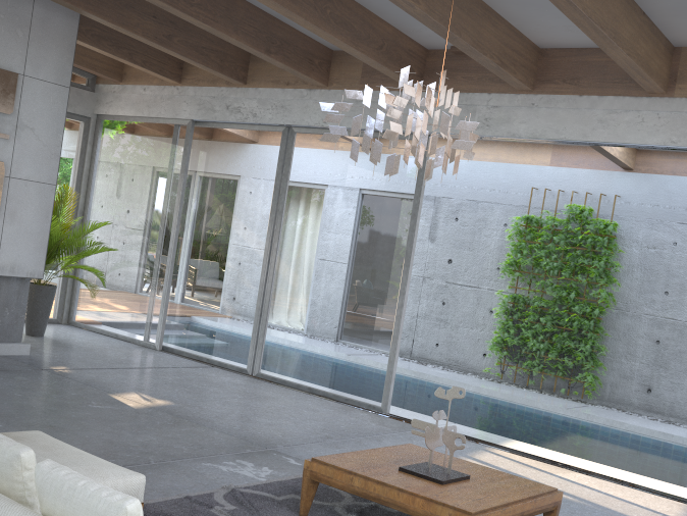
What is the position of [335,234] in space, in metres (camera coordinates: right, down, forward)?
(-0.08, -0.24, 9.31)

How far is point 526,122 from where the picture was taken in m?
7.91

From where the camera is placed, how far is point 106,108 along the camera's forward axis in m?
11.6

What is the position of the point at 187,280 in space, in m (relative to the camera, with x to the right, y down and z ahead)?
(-1.83, 0.27, 10.64)

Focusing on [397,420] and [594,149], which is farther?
[594,149]

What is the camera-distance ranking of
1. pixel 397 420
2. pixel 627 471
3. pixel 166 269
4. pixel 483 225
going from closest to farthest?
pixel 627 471 < pixel 397 420 < pixel 166 269 < pixel 483 225

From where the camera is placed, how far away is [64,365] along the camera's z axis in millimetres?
8796

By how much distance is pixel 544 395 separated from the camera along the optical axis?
11.8 meters

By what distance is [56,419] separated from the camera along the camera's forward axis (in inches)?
258

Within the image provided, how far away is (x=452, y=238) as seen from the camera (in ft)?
43.6

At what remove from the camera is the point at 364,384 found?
8.93 meters

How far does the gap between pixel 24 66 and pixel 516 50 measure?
4578 mm

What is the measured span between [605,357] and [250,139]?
5.38 m

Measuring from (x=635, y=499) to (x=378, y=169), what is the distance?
13.2 ft

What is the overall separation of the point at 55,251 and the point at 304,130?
322cm

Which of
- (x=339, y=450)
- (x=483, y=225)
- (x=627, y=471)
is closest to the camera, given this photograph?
(x=339, y=450)

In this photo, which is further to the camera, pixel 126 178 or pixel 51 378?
pixel 126 178

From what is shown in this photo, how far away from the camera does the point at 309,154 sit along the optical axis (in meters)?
9.63

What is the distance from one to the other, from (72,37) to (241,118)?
1.96 m

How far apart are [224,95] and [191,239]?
1.71 m

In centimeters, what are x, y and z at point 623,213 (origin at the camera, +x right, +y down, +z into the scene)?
(364, -58, 1169)

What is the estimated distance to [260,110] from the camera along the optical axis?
9926 mm

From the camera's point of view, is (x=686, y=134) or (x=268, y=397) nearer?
(x=686, y=134)
